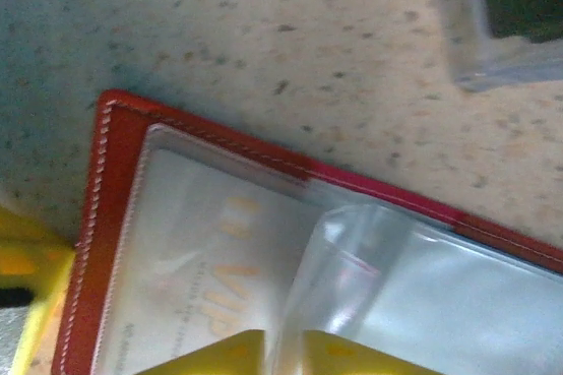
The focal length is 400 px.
Q1. Which image direction, right or left, takes a centred tool toward the holder at (115,248)?
1: right
2: left
A1. 2

Q2. Would rotating the camera to the right push the holder at (115,248) further from the centre of view?
1: yes
2: no
A2. 1

